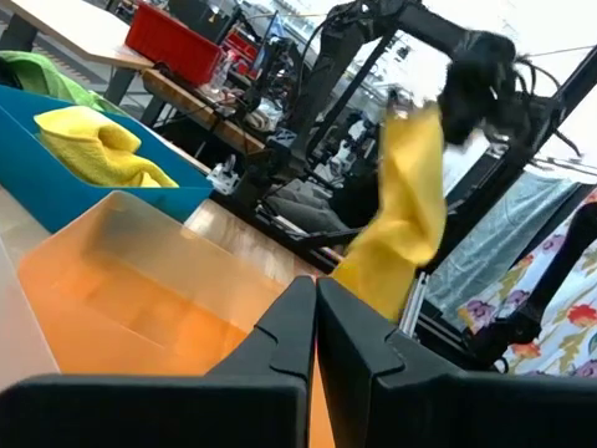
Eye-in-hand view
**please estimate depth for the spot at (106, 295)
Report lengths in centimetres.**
36.3 centimetres.

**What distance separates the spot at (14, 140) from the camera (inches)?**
14.7 inches.

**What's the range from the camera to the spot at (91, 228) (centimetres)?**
35.7 centimetres.

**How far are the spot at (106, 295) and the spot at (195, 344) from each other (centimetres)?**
9.5 centimetres.

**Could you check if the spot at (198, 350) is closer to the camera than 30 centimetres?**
No.

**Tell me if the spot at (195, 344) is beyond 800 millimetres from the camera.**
No.

